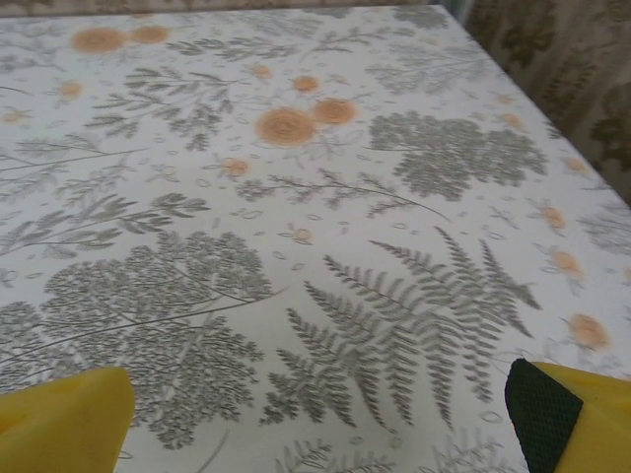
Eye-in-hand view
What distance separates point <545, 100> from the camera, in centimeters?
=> 35.0 cm
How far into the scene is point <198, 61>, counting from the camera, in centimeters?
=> 30.8 cm
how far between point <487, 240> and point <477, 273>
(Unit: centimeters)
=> 2.6 cm
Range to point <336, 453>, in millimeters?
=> 158 mm
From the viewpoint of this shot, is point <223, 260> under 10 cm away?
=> no
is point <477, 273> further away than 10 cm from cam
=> yes
